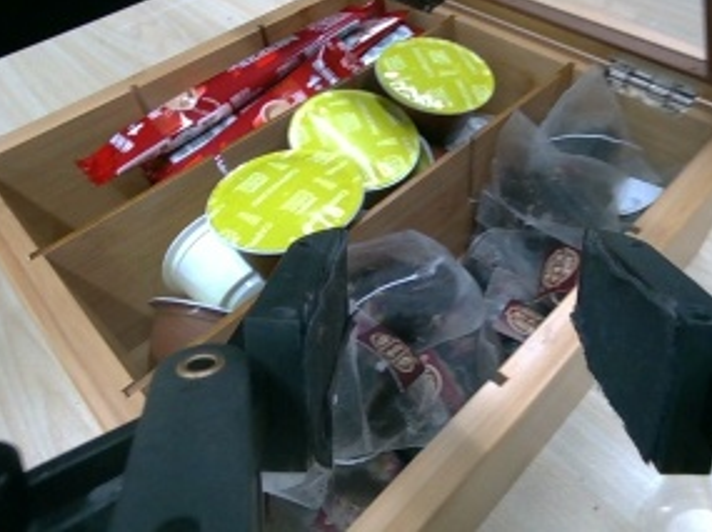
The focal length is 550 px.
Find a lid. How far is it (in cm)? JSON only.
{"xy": [291, 196], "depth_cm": 18.1}
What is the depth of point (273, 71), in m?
0.24
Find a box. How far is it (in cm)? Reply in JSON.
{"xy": [76, 236], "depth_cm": 18.4}
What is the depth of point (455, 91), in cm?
23.3
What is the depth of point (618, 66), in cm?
22.7
